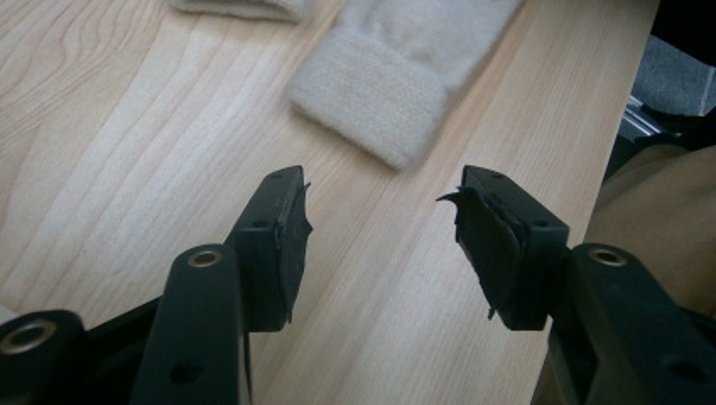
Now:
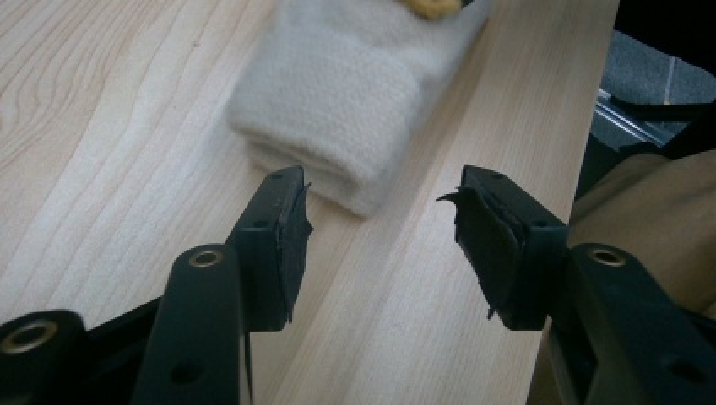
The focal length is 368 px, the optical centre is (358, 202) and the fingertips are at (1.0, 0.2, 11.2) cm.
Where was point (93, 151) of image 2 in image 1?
[146, 86]
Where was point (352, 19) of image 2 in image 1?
out of view
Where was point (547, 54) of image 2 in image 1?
[586, 36]
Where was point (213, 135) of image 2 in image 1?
[258, 82]
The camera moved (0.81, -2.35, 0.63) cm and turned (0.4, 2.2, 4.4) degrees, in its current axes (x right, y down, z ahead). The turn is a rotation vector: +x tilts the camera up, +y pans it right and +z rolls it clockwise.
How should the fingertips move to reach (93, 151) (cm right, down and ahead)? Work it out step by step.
Same point in image 1: (146, 86)
Lens distortion: small
Corrected for the turn = (146, 86) rotated by (-0.4, -2.2, -4.4) degrees = (119, 104)
Disparity in y = 104 - 151 = -47 px
Pixels from centre = 104 - 202 = -98 px
Depth = (focal length * move down - pixels from centre * move ahead) / disparity = (368 * (-2.35) - (-98) * 0.63) / (-47) = (-864.8 - (-61.74)) / (-47) = -803.06 / (-47) = 17.1 cm
Right of the camera = (x - centre x) * depth / focal length = (93 - 358) * 17.1 / 368 = -12.3 cm
Down from the camera = (y - centre y) * depth / focal length = (151 - 202) * 17.1 / 368 = -2.4 cm
From the fingertips = (right, down, depth) - fingertips = (-12.3, -2.4, 17.1) - (1.0, 0.2, 11.2) = (-13.3, -2.6, 5.9) cm
Would the fingertips close on that exact spot? no
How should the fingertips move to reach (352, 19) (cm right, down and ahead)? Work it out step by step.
Same point in image 1: out of view, so can't triangulate
Depth: about 18.1 cm
Right of the camera = (x - centre x) * depth / focal length = (352 - 358) * 18.1 / 368 = -0.3 cm
Down from the camera = (y - centre y) * depth / focal length = (19 - 202) * 18.1 / 368 = -9.0 cm
From the fingertips = (right, down, depth) - fingertips = (-0.3, -9.0, 18.1) - (1.0, 0.2, 11.2) = (-1.3, -9.2, 6.9) cm
Would the fingertips close on that exact spot? no
